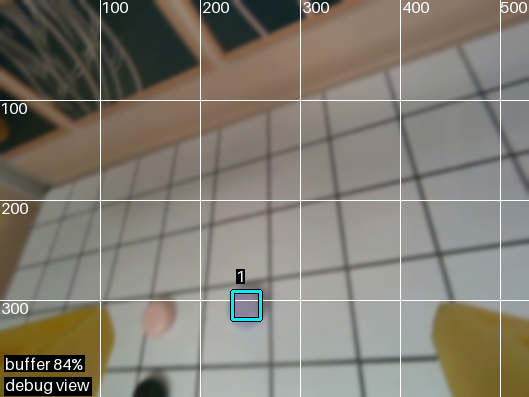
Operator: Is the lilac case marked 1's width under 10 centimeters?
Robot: yes
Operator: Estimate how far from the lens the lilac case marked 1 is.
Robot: Maybe 41.3 centimeters.
